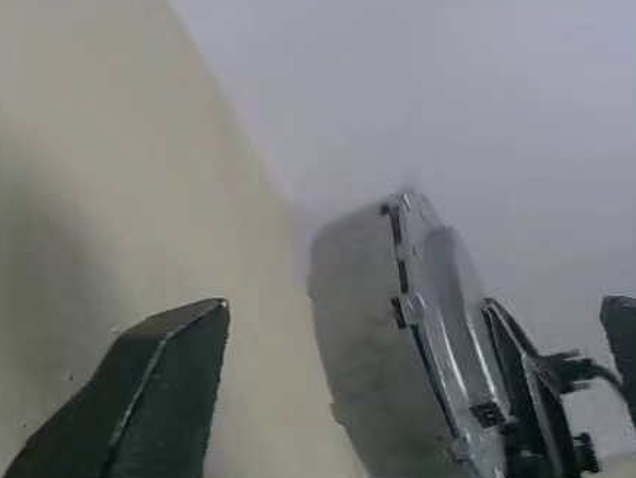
(1) Let me know whether point (53, 331) is farther from the camera than 5.4in. Answer yes or no.
Solution: Yes
(2) Does point (335, 77) or point (45, 181) sit farther from the camera? Reply in plain English.
Solution: Of point (335, 77) and point (45, 181), the camera is farther from point (335, 77).
(3) Camera-to-point (630, 209) range? Reply in plain English.
Solution: The depth of point (630, 209) is 33.1in.
(4) If you measured straight from point (95, 416) to point (157, 356) with a ruler, what would you get? Reply in plain English.
Solution: A string stretched from point (95, 416) to point (157, 356) would measure 0.4in.
(5) is point (157, 356) closer than 5in to the camera
Answer yes or no.
Solution: Yes
(6) What's the camera depth reading for point (134, 445)? Reply in plain English.
Solution: The estimated depth of point (134, 445) from the camera is 2.5in.
(7) Range to point (95, 416)? Reply in plain English.
Solution: Point (95, 416) sits 2.5in from the camera.
